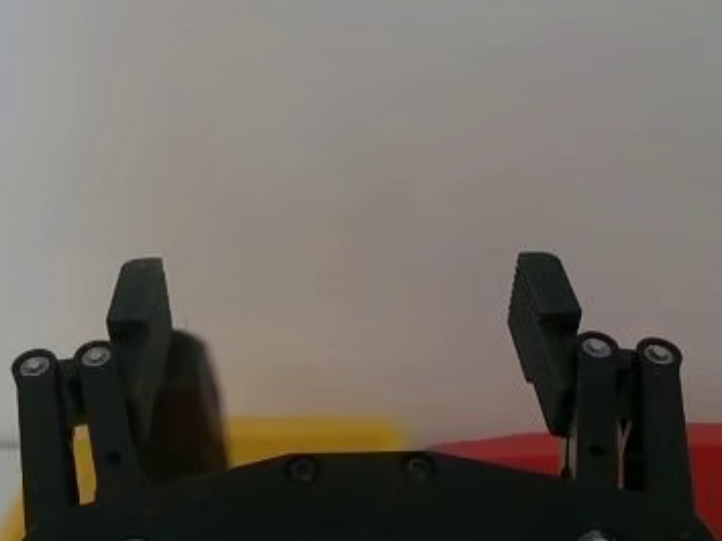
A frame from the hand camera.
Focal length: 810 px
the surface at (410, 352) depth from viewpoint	0.437m
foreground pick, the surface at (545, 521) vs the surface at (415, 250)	the surface at (545, 521)
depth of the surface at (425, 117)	0.384m
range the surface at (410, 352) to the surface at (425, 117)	0.128m
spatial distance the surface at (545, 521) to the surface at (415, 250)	0.305m
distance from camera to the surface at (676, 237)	0.425m
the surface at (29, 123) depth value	0.374m
